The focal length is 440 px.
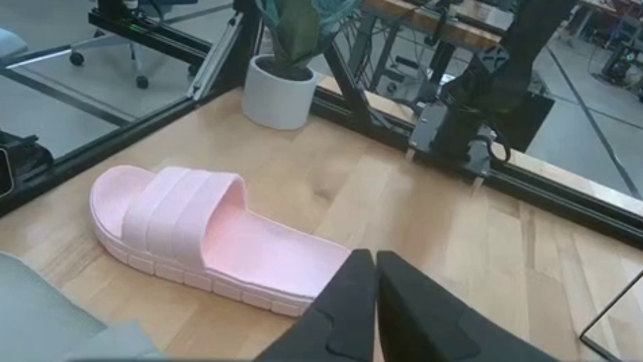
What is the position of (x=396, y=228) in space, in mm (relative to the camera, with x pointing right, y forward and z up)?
(87, 506, -56)

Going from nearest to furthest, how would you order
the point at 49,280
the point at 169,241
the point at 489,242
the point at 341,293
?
the point at 341,293 < the point at 49,280 < the point at 169,241 < the point at 489,242

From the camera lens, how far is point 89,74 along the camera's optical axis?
2.406 meters

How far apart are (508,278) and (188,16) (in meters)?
3.349

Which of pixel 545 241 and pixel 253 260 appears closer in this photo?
pixel 253 260

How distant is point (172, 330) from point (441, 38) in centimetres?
178.1

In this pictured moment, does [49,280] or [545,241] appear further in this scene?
[545,241]

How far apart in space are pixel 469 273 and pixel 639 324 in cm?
20.2

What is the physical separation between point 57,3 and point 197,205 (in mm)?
3522

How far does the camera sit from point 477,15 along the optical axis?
202.5 centimetres

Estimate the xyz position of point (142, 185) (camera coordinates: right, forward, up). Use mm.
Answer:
(-167, 406, -5)

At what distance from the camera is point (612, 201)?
2.376 feet

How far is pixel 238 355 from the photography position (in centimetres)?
31.6

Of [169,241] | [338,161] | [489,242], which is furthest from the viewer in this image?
[338,161]

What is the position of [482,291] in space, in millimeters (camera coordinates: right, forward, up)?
(171, 455, -117)

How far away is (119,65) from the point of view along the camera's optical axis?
8.571ft

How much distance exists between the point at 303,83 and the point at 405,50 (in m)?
3.129

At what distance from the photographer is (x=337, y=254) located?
39.0cm

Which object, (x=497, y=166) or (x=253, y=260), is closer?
(x=253, y=260)

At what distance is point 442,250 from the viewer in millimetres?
495

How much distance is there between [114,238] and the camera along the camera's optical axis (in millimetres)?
350

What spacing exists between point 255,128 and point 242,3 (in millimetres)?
194

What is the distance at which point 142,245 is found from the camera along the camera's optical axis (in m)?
0.344
